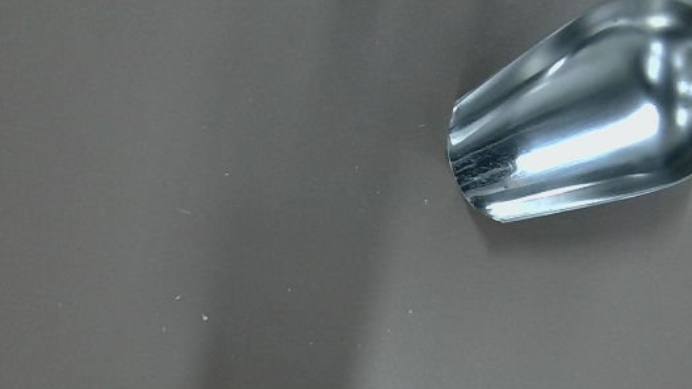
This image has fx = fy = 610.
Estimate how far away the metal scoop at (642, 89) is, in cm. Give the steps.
Physical size ~ 9.7 cm
Opposite edges: (618, 0), (669, 187)
Size in the image = sqrt((669 - 618)**2 + (187 - 0)**2) = 194 px
Distance from the camera = focal length * physical size / size in the image = 610 * 9.7 / 194 = 30.5 cm
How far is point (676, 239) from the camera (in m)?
0.33
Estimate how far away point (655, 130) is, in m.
0.31
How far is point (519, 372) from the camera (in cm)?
33.9
